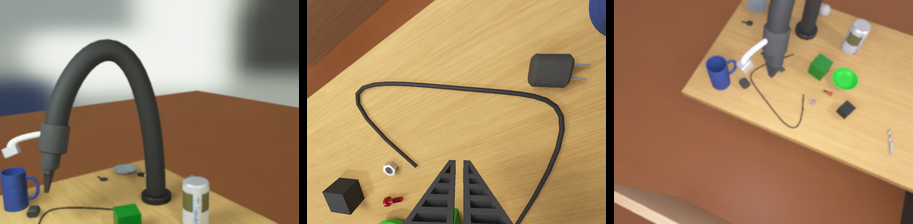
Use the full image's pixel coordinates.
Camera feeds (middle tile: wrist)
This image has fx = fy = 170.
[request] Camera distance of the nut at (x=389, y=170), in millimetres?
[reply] 262 mm
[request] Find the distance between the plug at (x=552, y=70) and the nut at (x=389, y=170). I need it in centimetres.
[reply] 25.7 cm
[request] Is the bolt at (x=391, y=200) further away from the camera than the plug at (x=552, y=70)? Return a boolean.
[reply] true
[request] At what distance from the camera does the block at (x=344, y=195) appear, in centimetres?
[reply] 26.4 cm
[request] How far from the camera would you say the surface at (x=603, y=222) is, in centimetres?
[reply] 22.2 cm
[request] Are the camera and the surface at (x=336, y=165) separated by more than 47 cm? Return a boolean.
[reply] false
